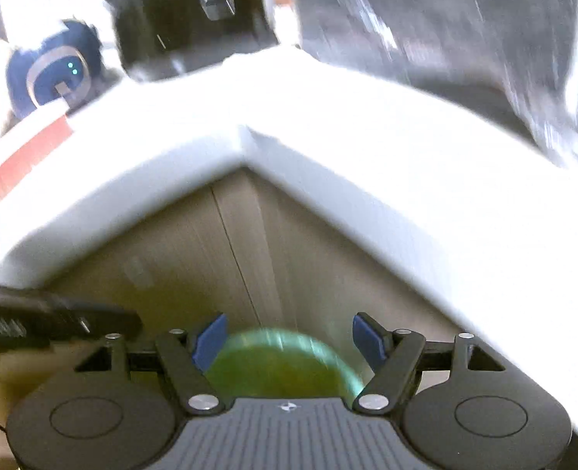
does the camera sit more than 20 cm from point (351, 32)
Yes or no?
yes
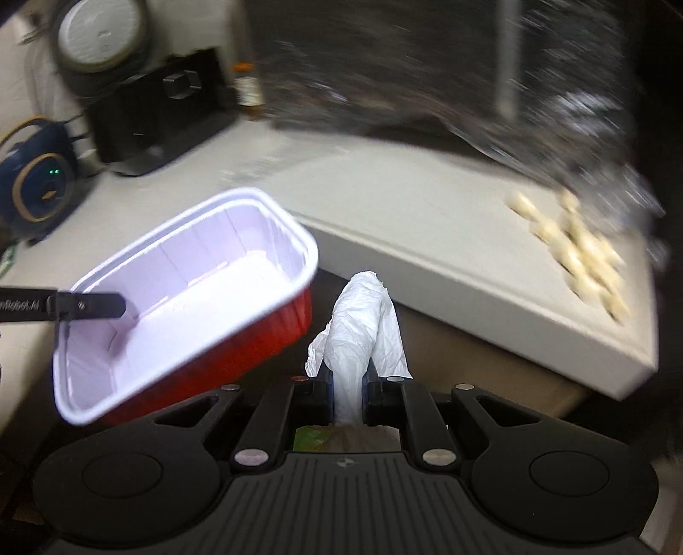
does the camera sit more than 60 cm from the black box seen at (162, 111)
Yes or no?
no
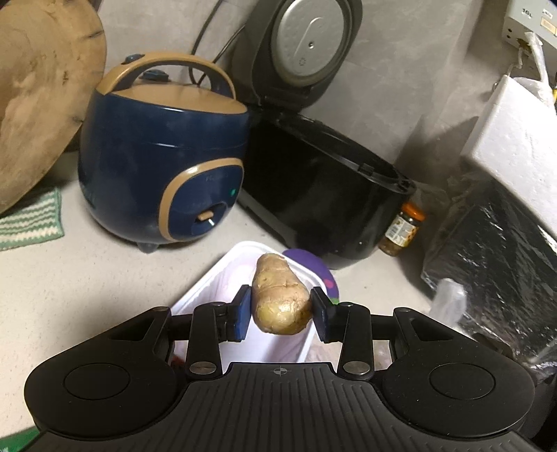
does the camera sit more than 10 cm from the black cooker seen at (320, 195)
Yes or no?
yes
